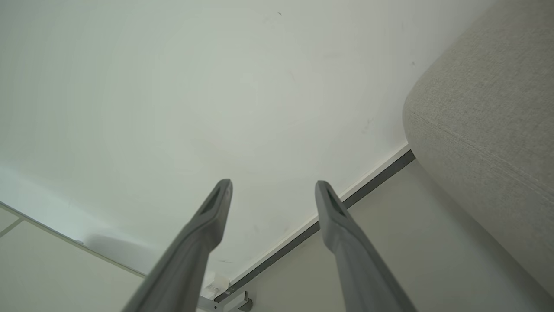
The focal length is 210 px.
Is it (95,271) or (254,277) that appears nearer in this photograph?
(95,271)

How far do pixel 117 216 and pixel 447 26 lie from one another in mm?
1272

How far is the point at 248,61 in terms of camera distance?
1.811 feet

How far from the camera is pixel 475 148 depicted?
0.751ft

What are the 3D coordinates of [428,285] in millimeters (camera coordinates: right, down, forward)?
(352, 258, 466)

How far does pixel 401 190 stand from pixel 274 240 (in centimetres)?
53.3

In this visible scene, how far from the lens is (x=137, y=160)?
2.359 ft

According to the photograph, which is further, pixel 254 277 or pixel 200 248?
pixel 254 277

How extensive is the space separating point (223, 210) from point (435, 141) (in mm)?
335

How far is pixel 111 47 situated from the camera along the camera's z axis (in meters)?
0.537

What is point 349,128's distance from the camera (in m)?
0.643

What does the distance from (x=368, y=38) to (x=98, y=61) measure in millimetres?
720

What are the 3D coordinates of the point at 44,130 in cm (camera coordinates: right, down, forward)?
(-76.4, -14.2, 66.1)

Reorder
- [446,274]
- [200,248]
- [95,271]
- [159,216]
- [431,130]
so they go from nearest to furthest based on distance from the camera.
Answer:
[200,248] → [431,130] → [446,274] → [95,271] → [159,216]

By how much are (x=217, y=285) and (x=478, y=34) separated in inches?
47.10

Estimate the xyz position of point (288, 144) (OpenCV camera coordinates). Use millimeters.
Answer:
(42, -95, 675)

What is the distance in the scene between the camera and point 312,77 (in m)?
0.569

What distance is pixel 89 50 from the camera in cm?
54.0

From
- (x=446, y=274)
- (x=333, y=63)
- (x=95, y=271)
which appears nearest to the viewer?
(x=446, y=274)

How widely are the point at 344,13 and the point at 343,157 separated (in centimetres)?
39.2

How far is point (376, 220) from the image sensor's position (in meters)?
0.681

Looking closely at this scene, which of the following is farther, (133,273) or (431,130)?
(133,273)

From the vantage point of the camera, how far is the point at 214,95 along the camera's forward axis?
599mm
